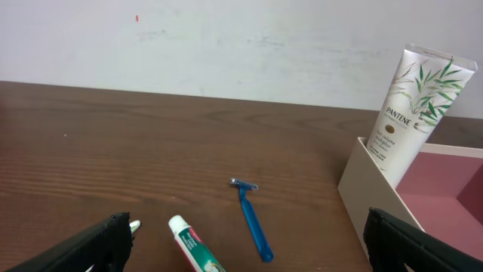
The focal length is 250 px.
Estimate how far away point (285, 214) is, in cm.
32.0
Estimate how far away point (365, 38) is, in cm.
54.9
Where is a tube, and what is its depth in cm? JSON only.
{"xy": [433, 74], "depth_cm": 23.2}
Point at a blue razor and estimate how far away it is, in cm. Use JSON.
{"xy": [245, 186], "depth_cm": 35.1}
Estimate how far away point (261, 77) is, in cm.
59.3
